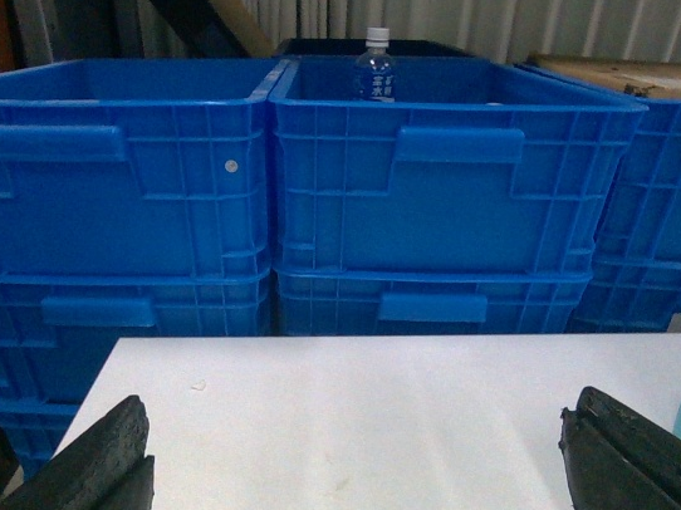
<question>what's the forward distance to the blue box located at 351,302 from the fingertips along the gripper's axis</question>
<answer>approx. 14.4 inches</answer>
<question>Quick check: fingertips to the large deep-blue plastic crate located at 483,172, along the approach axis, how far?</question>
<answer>approx. 14.4 inches</answer>
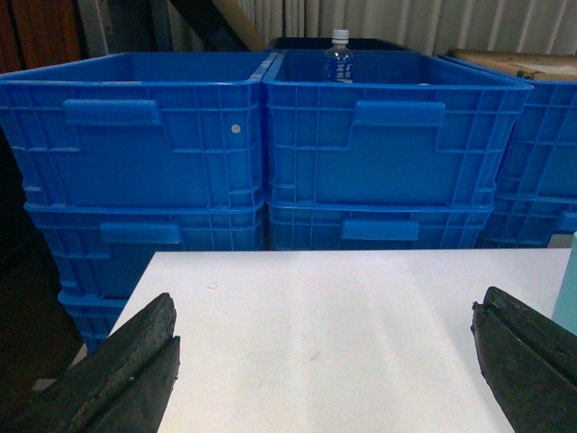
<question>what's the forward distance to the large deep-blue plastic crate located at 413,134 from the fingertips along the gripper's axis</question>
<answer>approx. 14.5 inches</answer>
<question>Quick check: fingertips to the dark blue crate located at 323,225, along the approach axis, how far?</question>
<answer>approx. 14.4 inches</answer>
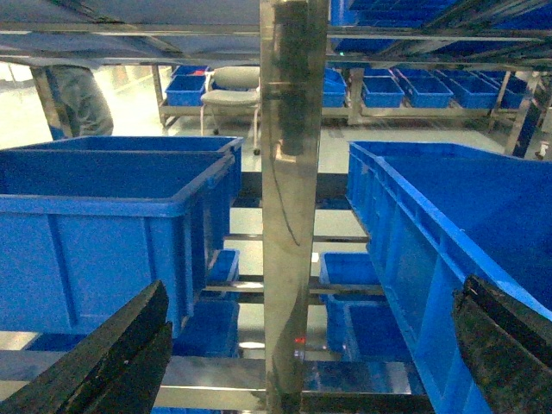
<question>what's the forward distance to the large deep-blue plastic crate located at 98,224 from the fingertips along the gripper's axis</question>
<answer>approx. 9.2 inches</answer>
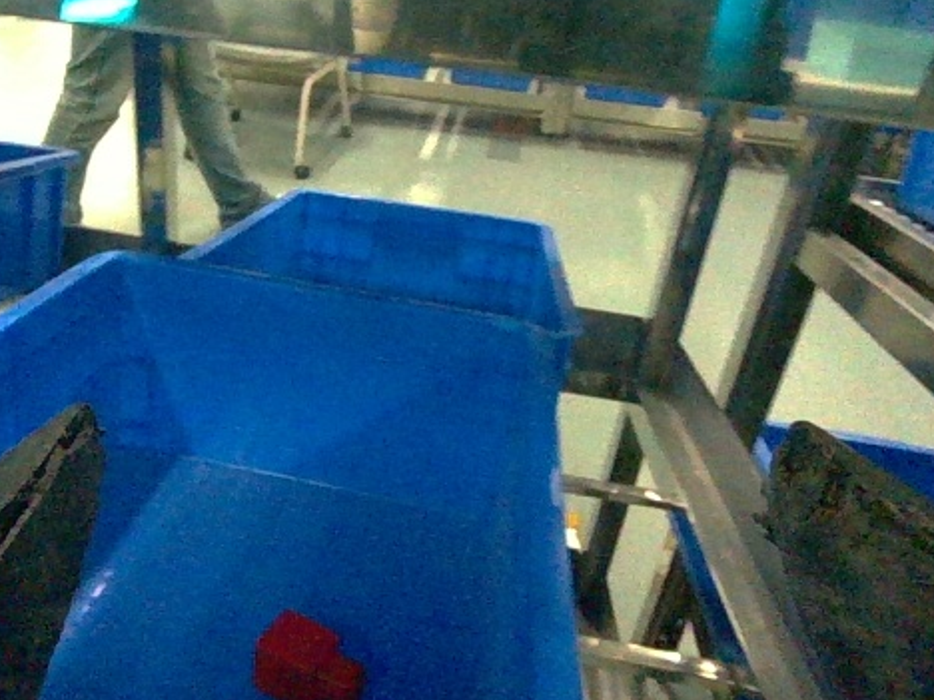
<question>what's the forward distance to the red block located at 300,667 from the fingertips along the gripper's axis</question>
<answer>approx. 7.1 inches</answer>
